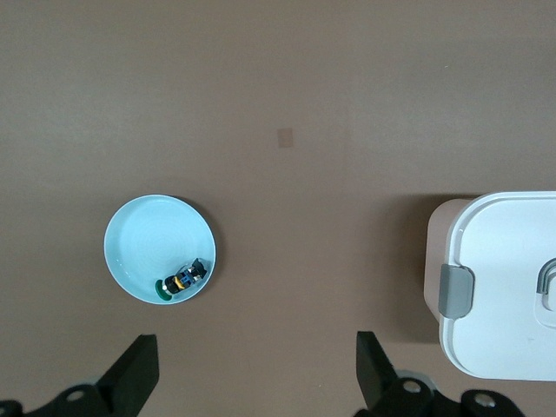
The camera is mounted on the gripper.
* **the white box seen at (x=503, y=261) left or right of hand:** right
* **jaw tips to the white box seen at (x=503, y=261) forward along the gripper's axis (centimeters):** 22.5
